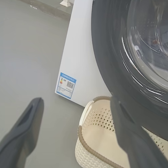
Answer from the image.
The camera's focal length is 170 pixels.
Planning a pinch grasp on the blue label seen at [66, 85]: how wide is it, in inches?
2.4 in
